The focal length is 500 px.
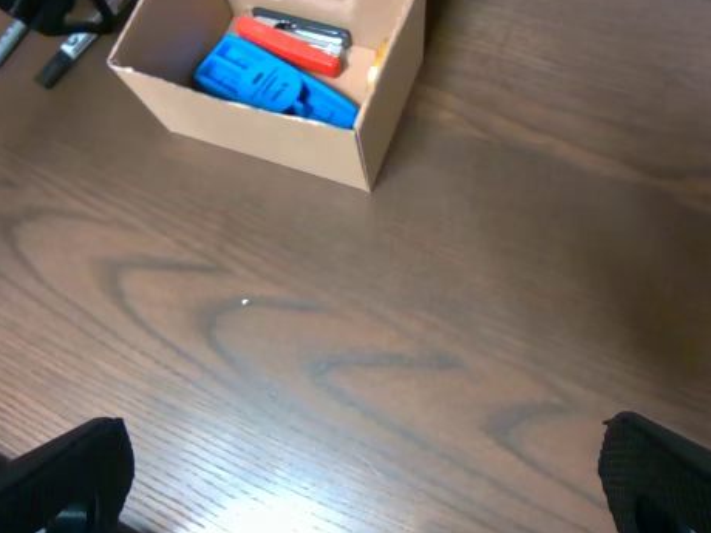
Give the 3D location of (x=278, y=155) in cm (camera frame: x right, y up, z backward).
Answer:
(-6.2, 9.0, -40.6)

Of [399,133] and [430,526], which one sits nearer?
[430,526]

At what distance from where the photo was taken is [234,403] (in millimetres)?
382

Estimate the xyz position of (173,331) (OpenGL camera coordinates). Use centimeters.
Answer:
(-14.5, -5.2, -40.1)

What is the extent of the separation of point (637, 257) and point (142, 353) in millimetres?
392

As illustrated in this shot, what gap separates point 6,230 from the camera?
441 millimetres

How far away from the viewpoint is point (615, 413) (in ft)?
1.15

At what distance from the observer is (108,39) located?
1.583 ft

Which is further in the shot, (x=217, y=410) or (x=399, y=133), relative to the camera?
(x=399, y=133)

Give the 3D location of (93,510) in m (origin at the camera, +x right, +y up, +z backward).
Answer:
(-0.044, -0.041, -0.085)

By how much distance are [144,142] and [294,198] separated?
0.15 m

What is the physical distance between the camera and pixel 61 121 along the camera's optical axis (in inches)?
18.29

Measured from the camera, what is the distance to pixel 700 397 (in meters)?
0.35

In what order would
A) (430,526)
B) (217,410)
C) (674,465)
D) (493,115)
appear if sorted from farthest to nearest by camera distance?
1. (493,115)
2. (217,410)
3. (430,526)
4. (674,465)

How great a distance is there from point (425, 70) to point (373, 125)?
0.12m

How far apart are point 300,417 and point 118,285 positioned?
18.9 centimetres

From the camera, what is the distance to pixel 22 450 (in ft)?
1.28

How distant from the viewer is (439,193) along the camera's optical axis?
406mm

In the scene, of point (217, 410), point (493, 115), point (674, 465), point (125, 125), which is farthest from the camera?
point (125, 125)

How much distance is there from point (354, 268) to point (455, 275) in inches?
3.10

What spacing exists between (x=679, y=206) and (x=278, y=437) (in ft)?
1.16

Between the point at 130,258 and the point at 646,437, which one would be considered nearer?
the point at 646,437

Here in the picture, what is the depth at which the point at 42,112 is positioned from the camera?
0.47 metres
